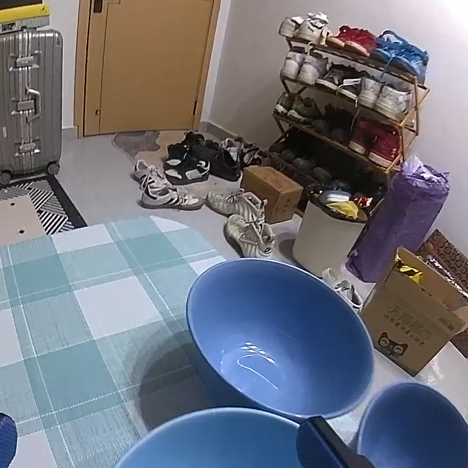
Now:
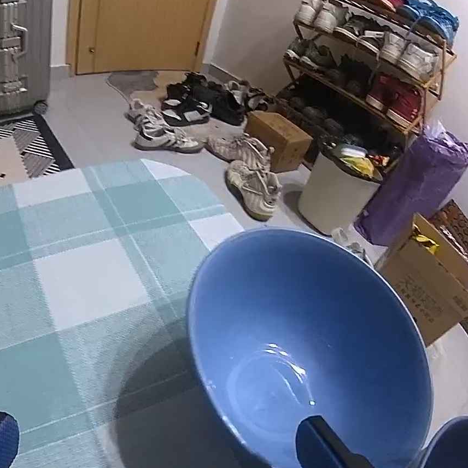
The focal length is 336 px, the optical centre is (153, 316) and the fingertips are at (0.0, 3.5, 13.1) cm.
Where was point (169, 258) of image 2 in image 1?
[174, 289]
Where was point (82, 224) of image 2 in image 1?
[109, 266]
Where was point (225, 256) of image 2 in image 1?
[209, 278]
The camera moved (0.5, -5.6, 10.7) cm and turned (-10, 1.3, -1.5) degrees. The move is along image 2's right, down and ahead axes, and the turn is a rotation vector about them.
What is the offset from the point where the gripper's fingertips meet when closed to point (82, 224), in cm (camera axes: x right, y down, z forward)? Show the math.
Match in image 1: (109, 266)
Lens distortion: too large to triangulate
Estimated depth ≈ 35.0 cm
Right of the camera ≈ -7.7 cm
Down from the camera ≈ -10.0 cm
Offset = (right, down, depth) − fingertips = (-7.7, -10.0, 35.0) − (0.0, 3.5, 13.1) = (-7.7, -13.5, 21.9) cm
Between the fingers? no
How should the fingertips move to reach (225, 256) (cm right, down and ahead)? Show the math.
Match in image 1: (209, 278)
Lens distortion: small
With the camera's turn undone = (209, 278) rotated by (10, -1.3, 1.5) degrees = (205, 218)
Disparity in y = 218 − 256 = -38 px
Pixels from centre = 218 − 316 = -98 px
Depth = (focal length × move down − pixels from centre × move ahead) / disparity = (336 × (-5.6) − (-98) × 10.7) / (-38) = (-1881.6 − (-1048.6)) / (-38) = -833 / (-38) = 21.9 cm
Right of the camera ≈ 4.8 cm
Down from the camera ≈ -4.0 cm
Offset = (right, down, depth) − fingertips = (4.8, -4.0, 21.9) − (0.0, 3.5, 13.1) = (4.8, -7.5, 8.8) cm
Between the fingers? no
